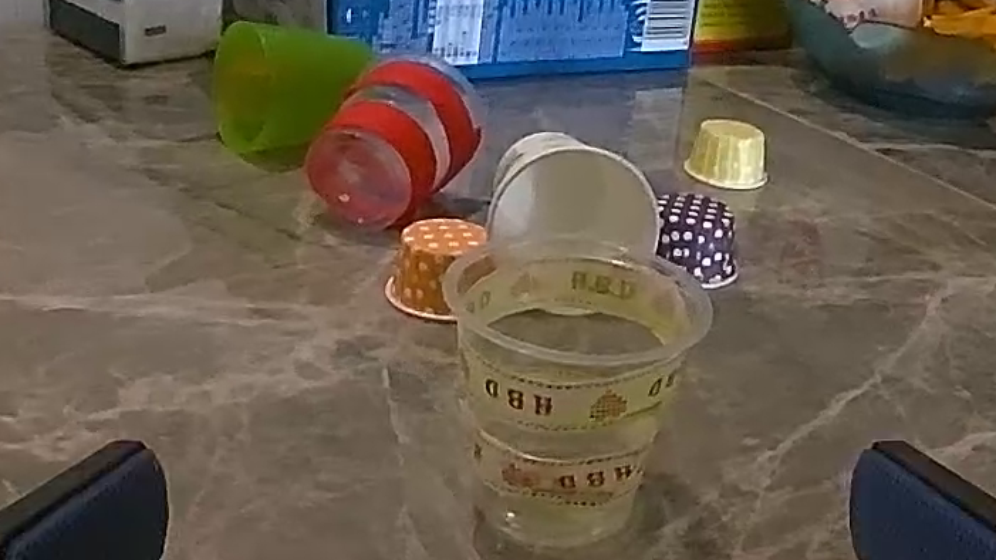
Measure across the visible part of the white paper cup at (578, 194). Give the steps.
Physical span ≈ 6.7 cm
Edges: (493, 187), (654, 201)
Apparent span = √((654 - 493)² + (201 - 187)²) = 162 px
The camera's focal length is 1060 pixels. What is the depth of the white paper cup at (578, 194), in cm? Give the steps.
Depth = focal length · physical span / apparent span = 1060 · 6.7 / 162 = 43.8 cm
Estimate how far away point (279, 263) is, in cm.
46.4
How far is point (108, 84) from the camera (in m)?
0.685
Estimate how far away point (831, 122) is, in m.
0.745
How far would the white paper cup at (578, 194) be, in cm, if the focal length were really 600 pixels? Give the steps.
Depth = focal length · physical span / apparent span = 600 · 6.7 / 162 = 24.8 cm
